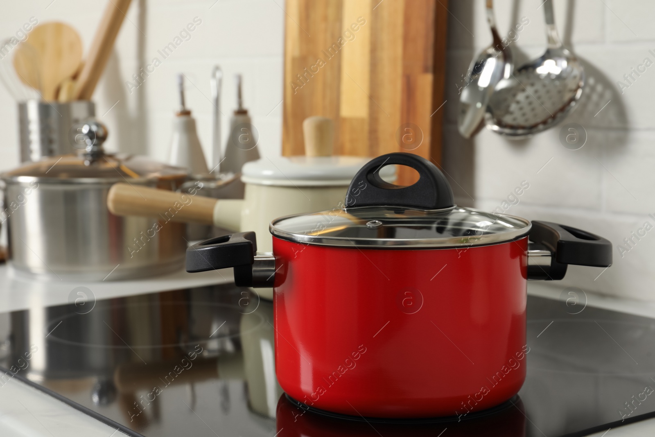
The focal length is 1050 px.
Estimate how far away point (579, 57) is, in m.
0.877
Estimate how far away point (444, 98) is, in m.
0.973
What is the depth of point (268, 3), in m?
1.181
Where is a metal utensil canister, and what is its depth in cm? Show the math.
Location: (50, 127)
Edge pixels: (20, 143), (93, 103)
Apparent span = √((93 - 20)² + (143 - 103)²) = 83 px
Actual span ≈ 10.7 cm
Distance = focal length · actual span / apparent span = 1050 · 10.7 / 83 = 135.4 cm
